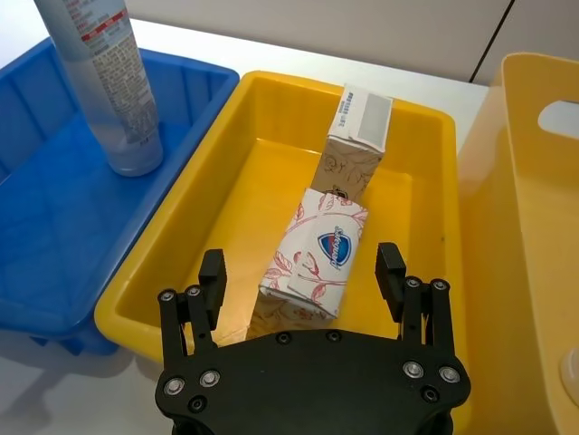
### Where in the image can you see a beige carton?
(358, 140)

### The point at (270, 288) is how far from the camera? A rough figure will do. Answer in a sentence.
The point at (270, 288) appears at a camera distance of 6 inches.

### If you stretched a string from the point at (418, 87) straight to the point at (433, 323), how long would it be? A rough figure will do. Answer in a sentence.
The actual distance between the point at (418, 87) and the point at (433, 323) is close to 15 inches.

